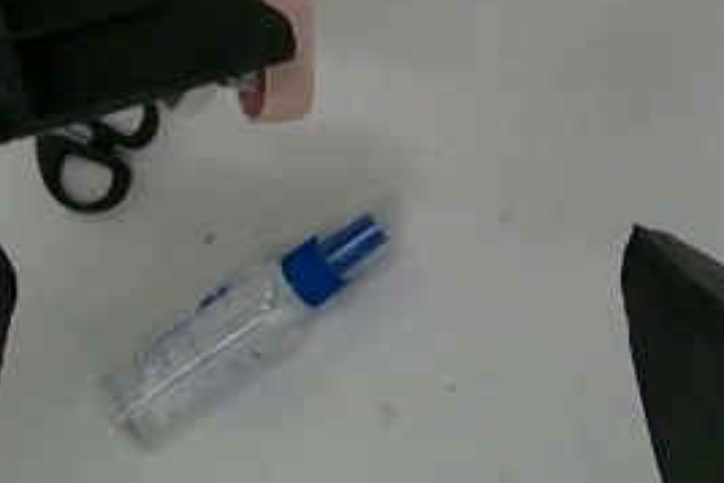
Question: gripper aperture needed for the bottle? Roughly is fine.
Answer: Maybe 3 centimetres.

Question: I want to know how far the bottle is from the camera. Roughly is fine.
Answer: That's 39 centimetres.

